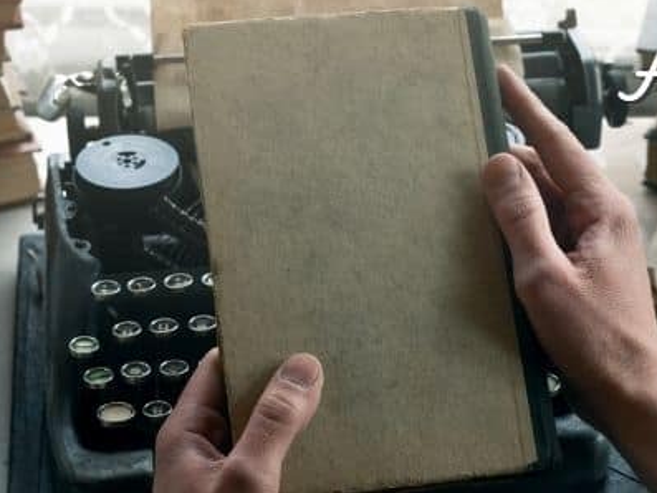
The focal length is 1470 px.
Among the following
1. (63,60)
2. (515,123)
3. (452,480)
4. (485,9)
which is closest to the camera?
(452,480)

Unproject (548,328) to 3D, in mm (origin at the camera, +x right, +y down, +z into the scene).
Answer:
(123, 46, 814)

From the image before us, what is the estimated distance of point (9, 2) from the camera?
1.21 m

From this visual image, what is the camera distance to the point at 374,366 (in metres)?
0.80

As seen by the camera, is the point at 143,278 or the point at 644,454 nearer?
the point at 644,454

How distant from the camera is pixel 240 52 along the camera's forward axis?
835 mm

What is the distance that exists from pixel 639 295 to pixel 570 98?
0.33 meters

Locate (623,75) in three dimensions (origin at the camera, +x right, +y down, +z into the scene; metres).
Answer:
(0.24, -0.14, 1.17)

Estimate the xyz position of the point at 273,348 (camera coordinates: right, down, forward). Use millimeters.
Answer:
(-29, 55, 794)

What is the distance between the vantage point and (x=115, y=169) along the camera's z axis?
41.8 inches

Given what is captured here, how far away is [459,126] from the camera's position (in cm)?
84

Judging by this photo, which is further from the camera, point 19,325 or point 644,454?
point 19,325

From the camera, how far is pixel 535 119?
901 mm

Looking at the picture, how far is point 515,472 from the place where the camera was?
31.1 inches

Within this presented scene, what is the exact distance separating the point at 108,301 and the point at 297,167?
25cm

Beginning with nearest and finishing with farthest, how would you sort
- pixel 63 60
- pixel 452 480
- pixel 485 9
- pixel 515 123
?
pixel 452 480 < pixel 515 123 < pixel 485 9 < pixel 63 60

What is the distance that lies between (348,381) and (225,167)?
0.14m

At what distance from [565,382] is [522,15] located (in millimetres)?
767

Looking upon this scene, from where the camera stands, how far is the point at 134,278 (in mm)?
1026

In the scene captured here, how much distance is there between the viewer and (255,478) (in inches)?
29.1

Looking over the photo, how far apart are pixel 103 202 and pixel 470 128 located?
0.32m

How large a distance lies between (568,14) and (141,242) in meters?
0.39

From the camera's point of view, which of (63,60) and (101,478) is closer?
(101,478)
